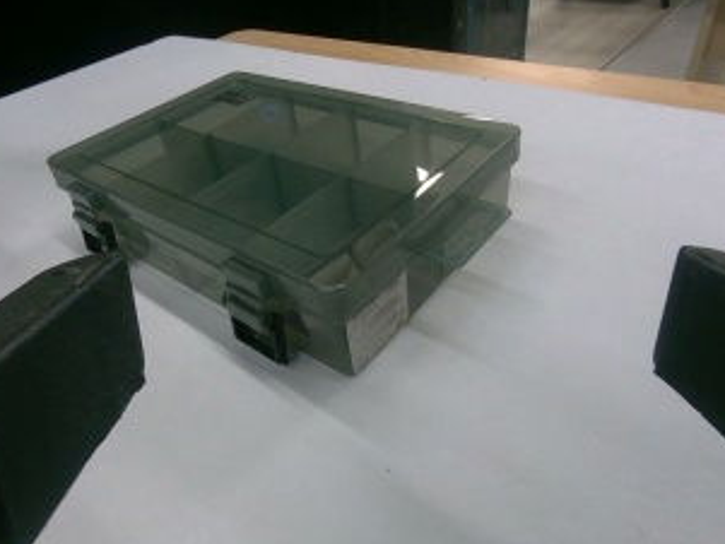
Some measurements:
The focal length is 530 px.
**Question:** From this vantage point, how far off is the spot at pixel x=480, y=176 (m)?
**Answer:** 0.218 m

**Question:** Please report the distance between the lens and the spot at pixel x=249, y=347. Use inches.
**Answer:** 8.3 in

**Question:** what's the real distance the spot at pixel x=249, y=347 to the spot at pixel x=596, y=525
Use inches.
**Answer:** 5.3 in

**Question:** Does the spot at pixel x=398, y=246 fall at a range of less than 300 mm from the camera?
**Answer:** yes

